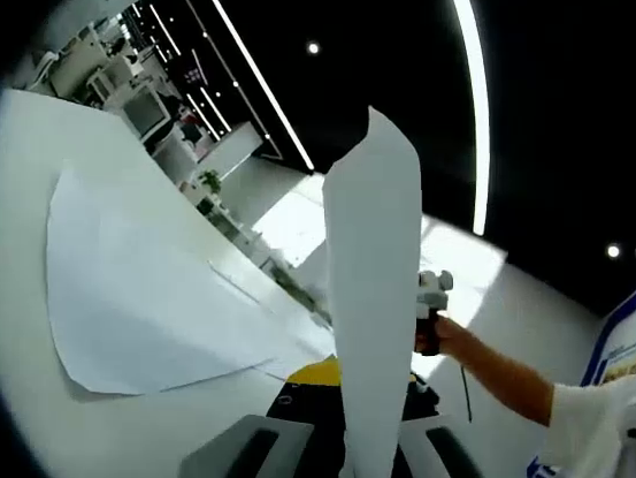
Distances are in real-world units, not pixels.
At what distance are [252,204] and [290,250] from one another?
204.4 centimetres

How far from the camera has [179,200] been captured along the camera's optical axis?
2.280ft

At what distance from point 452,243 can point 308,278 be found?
2.04m

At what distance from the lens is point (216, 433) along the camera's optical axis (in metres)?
0.10

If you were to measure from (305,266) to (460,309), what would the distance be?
223.1 centimetres

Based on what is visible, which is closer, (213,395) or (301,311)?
(213,395)

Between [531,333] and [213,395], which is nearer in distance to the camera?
[213,395]

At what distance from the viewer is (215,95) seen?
5.59m

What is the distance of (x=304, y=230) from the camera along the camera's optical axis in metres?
4.12

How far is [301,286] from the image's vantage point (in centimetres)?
307.8

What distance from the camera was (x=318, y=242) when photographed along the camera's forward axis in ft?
12.54

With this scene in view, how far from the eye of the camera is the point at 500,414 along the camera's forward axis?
131.4 cm

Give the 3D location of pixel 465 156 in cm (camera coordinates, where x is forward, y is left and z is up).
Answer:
(234.7, -169.8, 99.9)

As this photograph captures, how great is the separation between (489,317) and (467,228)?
1.29 m

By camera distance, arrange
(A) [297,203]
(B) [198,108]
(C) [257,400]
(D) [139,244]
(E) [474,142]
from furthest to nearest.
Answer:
(B) [198,108] > (A) [297,203] > (E) [474,142] > (D) [139,244] > (C) [257,400]

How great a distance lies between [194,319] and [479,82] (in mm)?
1919

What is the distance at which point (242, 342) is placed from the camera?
271mm

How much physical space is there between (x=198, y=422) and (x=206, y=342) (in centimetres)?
10.5

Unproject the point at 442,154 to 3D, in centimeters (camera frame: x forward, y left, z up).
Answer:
(262.4, -152.8, 107.4)

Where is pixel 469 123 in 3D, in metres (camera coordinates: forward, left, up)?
(1.987, -1.564, 1.249)

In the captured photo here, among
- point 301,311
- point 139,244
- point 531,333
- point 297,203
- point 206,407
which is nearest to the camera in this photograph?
point 206,407

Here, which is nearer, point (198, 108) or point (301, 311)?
point (301, 311)

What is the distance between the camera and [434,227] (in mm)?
3066
